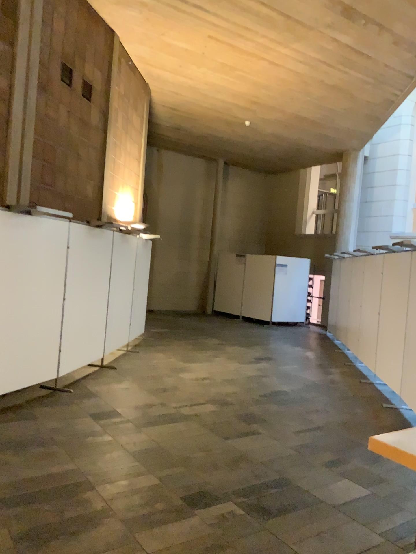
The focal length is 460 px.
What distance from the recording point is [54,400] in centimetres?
466

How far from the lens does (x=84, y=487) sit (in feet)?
10.1

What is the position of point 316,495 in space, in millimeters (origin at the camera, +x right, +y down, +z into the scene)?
(763, 1573, 3221)

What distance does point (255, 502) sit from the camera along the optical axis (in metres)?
3.08

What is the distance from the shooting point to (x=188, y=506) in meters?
2.96

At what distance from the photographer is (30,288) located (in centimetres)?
477

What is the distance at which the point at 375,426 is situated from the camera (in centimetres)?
466

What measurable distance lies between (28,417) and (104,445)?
2.99 ft

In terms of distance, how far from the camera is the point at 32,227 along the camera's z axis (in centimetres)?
480

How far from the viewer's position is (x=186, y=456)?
365 cm

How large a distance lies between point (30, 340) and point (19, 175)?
5.69ft

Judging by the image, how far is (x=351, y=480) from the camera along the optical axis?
347 cm

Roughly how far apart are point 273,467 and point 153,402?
1656 mm

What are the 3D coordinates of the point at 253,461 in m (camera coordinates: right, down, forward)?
(0.37, 1.52, 3.68)

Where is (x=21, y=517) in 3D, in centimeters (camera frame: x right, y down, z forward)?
(-108, 144, 269)
